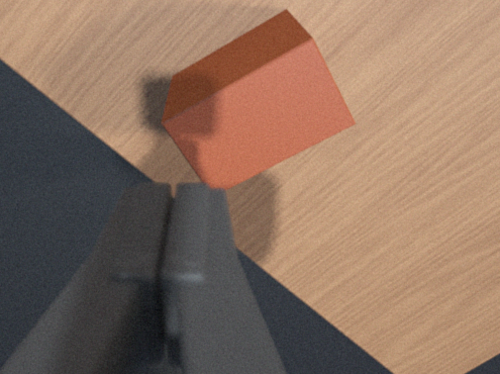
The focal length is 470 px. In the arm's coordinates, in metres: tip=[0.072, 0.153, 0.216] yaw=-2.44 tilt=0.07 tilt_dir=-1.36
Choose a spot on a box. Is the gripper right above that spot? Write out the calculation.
Box: at (253, 103)
Where the gripper would land: (197, 29)
Offset right in the picture: about 0.027 m
Offset up in the picture: about -0.018 m
Picture right, in the arm's axes = (cos(yaw), sin(yaw)) = (cos(-2.44), sin(-2.44)) = (-0.764, -0.645)
Picture up, in the arm's axes = (-sin(yaw), cos(yaw)) = (0.645, -0.764)
Move = offset right * picture right + offset up * picture up = 0.027 * (-0.764, -0.645) + (-0.018) * (0.645, -0.764) = (-0.032, -0.004) m
Goal = tip + move = (0.072, 0.153) + (-0.032, -0.004) = (0.040, 0.149) m
Distance to move = sqrt((-0.032)^2 + (-0.004)^2) = 0.032 m
Lined up (within 0.02 m)? 0.032 >= 0.02, so no
